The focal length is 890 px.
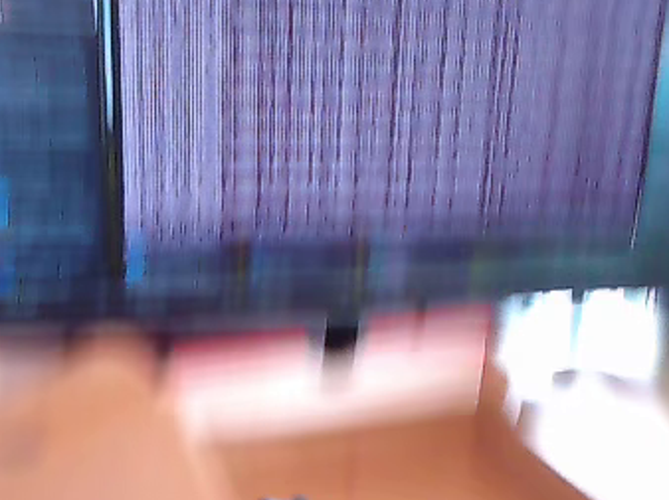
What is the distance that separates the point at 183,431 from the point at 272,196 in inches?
6.56

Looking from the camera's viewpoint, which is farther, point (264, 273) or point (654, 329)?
point (654, 329)

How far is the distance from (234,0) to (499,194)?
21.2 cm

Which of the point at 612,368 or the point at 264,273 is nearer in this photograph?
the point at 264,273

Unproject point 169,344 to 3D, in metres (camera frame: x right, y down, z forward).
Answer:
(-0.107, 0.061, 0.570)

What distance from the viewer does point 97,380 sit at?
0.52 metres

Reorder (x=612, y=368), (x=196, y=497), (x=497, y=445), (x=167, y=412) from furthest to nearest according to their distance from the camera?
(x=612, y=368) > (x=497, y=445) > (x=167, y=412) > (x=196, y=497)

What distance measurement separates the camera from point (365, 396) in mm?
582

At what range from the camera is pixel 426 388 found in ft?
1.96

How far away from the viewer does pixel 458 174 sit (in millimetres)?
599

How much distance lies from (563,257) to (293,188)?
7.78 inches

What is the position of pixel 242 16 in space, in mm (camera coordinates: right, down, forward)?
(-55, -137, 543)

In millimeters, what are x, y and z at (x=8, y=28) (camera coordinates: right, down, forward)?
(-184, -125, 509)

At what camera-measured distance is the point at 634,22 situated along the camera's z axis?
612mm

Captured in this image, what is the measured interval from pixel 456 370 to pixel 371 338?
6.0 centimetres

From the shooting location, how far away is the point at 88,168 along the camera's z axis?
53.4 centimetres

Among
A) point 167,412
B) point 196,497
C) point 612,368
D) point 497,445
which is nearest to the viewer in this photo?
point 196,497

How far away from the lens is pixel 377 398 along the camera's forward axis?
1.926 feet

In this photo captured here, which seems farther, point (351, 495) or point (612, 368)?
point (612, 368)

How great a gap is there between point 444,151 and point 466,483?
0.23m

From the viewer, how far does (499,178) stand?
60.8 centimetres

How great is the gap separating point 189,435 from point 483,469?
23.0cm

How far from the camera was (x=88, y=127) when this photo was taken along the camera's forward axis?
0.53 m
